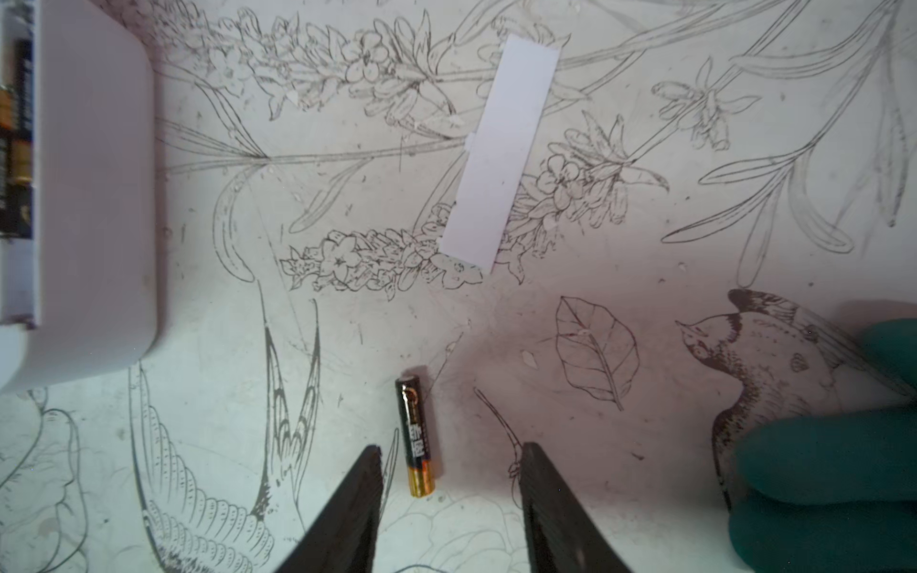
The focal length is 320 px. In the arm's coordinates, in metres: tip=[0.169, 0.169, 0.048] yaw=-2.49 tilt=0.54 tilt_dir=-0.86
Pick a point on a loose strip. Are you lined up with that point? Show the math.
Loose strip: at (500, 154)
Going straight down, the gripper lands at: (455, 416)
Gap right in the picture ≈ 0.019 m
Gap up in the picture ≈ 0.105 m
Picture right, in the arm's axes = (cos(yaw), sin(yaw)) = (cos(-2.49), sin(-2.49)) = (-0.795, -0.606)
Picture up, in the arm's axes = (-sin(yaw), cos(yaw)) = (0.606, -0.795)
Move = gap right × picture right + gap up × picture up = 0.019 × (-0.795, -0.606) + 0.105 × (0.606, -0.795) = (0.049, -0.095) m
New position = tip + move = (0.169, 0.169) + (0.049, -0.095) = (0.218, 0.074) m
Distance to move = √(0.049² + (-0.095)²) = 0.107 m
Lined up (within 0.02 m)? 0.107 ≥ 0.02, so no
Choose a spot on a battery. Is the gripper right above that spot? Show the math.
Battery: at (417, 437)
Going straight down, the gripper lands at: (455, 416)
Gap right in the picture ≈ -0.015 m
Gap up in the picture ≈ -0.005 m
Picture right, in the arm's axes = (cos(yaw), sin(yaw)) = (cos(-2.49), sin(-2.49)) = (-0.795, -0.606)
Picture up, in the arm's axes = (-sin(yaw), cos(yaw)) = (0.606, -0.795)
Move = gap right × picture right + gap up × picture up = -0.015 × (-0.795, -0.606) + (-0.005) × (0.606, -0.795) = (0.009, 0.013) m
New position = tip + move = (0.169, 0.169) + (0.009, 0.013) = (0.178, 0.182) m
Distance to move = √(0.009² + 0.013²) = 0.016 m
Lined up (within 0.02 m)? 0.016 < 0.02, so yes
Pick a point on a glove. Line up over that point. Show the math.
Glove: at (819, 471)
Going straight down, the gripper lands at: (455, 416)
Gap right in the picture ≈ 0.133 m
Gap up in the picture ≈ -0.011 m
Picture right, in the arm's axes = (cos(yaw), sin(yaw)) = (cos(-2.49), sin(-2.49)) = (-0.795, -0.606)
Picture up, in the arm's axes = (-sin(yaw), cos(yaw)) = (0.606, -0.795)
Move = gap right × picture right + gap up × picture up = 0.133 × (-0.795, -0.606) + (-0.011) × (0.606, -0.795) = (-0.112, -0.072) m
New position = tip + move = (0.169, 0.169) + (-0.112, -0.072) = (0.057, 0.097) m
Distance to move = √((-0.112)² + (-0.072)²) = 0.133 m
Lined up already (within 0.02 m)? 0.133 ≥ 0.02, so no
